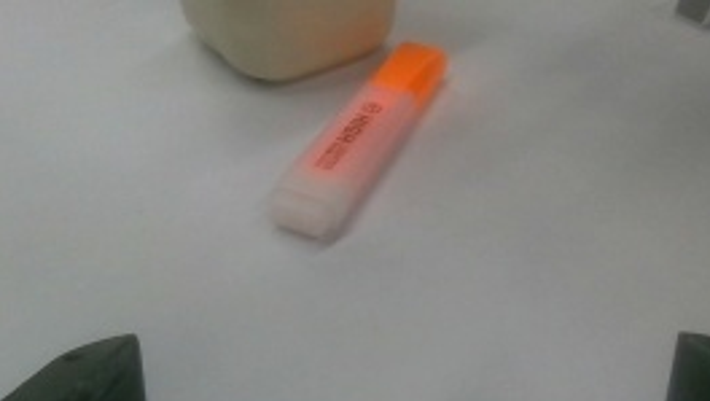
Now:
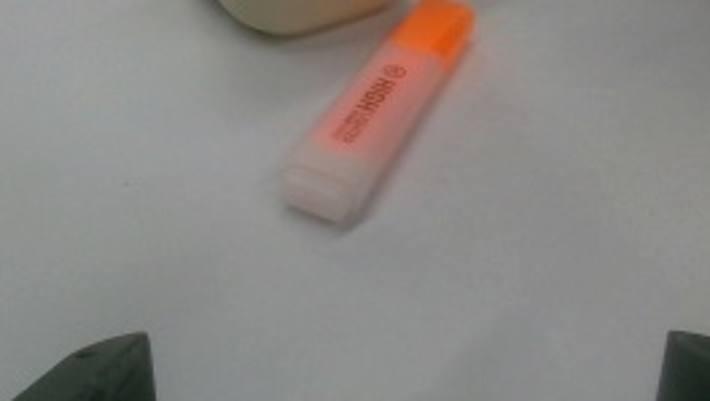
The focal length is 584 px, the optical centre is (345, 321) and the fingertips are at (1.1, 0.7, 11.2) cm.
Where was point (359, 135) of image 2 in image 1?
[338, 163]
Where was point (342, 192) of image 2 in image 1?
[324, 211]
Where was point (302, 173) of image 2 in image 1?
[288, 196]
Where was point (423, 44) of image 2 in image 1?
[398, 84]
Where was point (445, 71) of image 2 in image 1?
[419, 106]
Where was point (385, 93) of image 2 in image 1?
[362, 127]
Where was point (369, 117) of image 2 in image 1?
[348, 147]
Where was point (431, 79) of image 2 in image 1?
[405, 113]
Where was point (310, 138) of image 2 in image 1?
[296, 167]
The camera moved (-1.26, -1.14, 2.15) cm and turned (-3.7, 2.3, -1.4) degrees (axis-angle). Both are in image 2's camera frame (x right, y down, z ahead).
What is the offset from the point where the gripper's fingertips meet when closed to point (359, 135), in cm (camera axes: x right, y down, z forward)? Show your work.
In image 1: (338, 163)
Lens distortion: small
Corrected for the turn = (338, 163) rotated by (3.7, -2.3, 1.4) degrees = (319, 121)
Disparity in x = 319 - 359 = -40 px
Pixels from centre = 319 - 345 = -26 px
Depth = (focal length × move right - pixels from centre × move ahead) / disparity = (584 × (-1.26) - (-26) × 2.15) / (-40) = (-735.84 - (-55.9)) / (-40) = -679.94 / (-40) = 17.0 cm
Right of the camera = (x - centre x) × depth / focal length = (359 - 345) × 17.0 / 584 = 0.4 cm
Down from the camera = (y - centre y) × depth / focal length = (135 - 321) × 17.0 / 584 = -5.4 cm
From the fingertips = (right, down, depth) - fingertips = (0.4, -5.4, 17.0) - (1.1, 0.7, 11.2) = (-0.7, -6.1, 5.8) cm
Between the fingers? no
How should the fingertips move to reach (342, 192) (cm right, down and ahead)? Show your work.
In image 1: (324, 211)
Lens distortion: small
Corrected for the turn = (324, 211) rotated by (3.7, -2.3, 1.4) degrees = (303, 170)
Disparity in x = 303 - 342 = -39 px
Pixels from centre = 303 - 345 = -42 px
Depth = (focal length × move right - pixels from centre × move ahead) / disparity = (584 × (-1.26) - (-42) × 2.15) / (-39) = (-735.84 - (-90.3)) / (-39) = -645.54 / (-39) = 16.6 cm
Right of the camera = (x - centre x) × depth / focal length = (342 - 345) × 16.6 / 584 = -0.1 cm
Down from the camera = (y - centre y) × depth / focal length = (192 - 321) × 16.6 / 584 = -3.7 cm
From the fingertips = (right, down, depth) - fingertips = (-0.1, -3.7, 16.6) - (1.1, 0.7, 11.2) = (-1.2, -4.4, 5.4) cm
Between the fingers? no
